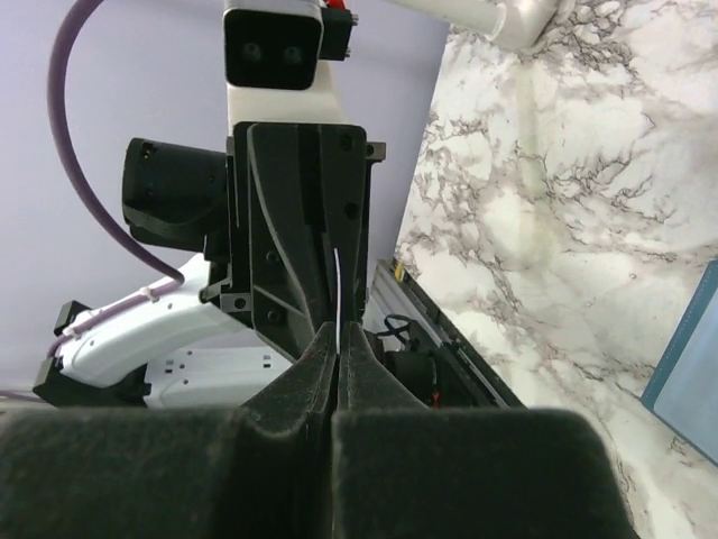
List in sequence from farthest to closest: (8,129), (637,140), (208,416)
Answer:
(8,129) → (637,140) → (208,416)

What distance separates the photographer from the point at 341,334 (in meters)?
0.13

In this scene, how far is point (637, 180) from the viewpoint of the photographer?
1.022ft

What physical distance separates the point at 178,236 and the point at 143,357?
176 mm

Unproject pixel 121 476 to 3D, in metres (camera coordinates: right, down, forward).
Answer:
(-0.017, 0.014, 0.031)

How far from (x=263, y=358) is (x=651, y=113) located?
1.369 ft

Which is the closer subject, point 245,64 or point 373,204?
point 245,64

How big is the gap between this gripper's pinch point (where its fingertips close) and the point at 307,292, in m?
0.03

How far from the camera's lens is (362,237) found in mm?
223

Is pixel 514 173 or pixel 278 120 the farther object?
pixel 514 173

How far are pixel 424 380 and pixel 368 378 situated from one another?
45.6 centimetres

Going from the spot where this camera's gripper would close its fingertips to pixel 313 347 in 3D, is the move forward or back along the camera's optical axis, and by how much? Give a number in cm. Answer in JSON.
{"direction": "back", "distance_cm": 3.5}

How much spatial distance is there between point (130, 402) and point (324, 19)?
16.20 inches

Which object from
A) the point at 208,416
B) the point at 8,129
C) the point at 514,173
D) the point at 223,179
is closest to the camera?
the point at 208,416

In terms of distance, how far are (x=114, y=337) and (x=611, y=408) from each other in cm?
40.2

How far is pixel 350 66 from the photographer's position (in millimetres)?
670

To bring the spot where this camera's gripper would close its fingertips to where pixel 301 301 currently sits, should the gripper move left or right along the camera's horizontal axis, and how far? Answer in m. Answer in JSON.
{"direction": "left", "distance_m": 0.020}

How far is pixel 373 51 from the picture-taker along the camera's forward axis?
668mm

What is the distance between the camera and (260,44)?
18.8 cm

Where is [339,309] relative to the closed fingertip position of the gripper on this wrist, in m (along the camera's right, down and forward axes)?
(-0.003, -0.005, 0.019)

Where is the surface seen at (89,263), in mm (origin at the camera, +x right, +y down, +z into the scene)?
(-438, -14, 700)

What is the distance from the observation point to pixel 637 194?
1.018 feet

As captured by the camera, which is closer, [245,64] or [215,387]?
[245,64]

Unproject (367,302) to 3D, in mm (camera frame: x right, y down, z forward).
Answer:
(10, 59, 849)

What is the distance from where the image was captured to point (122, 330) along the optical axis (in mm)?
377

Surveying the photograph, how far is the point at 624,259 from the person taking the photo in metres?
0.32

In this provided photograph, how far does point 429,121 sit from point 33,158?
570 millimetres
